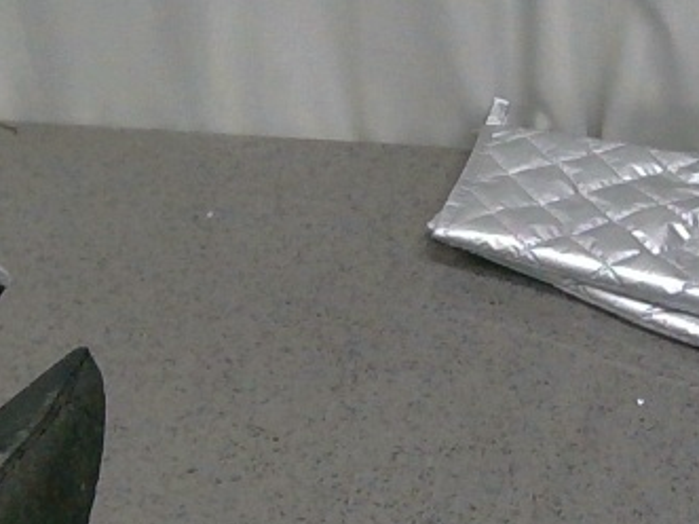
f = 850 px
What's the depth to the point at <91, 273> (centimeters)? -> 52.3 centimeters
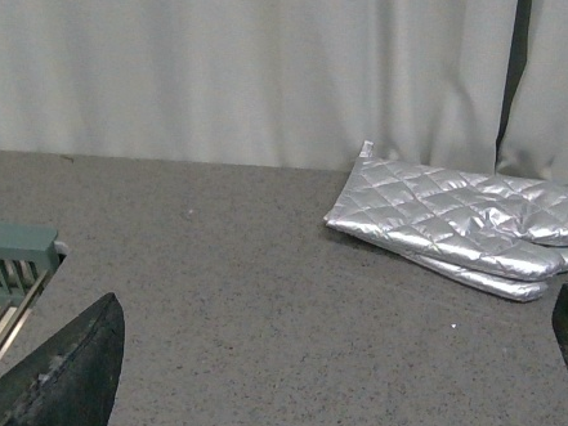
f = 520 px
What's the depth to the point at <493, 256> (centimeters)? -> 47.0 centimeters
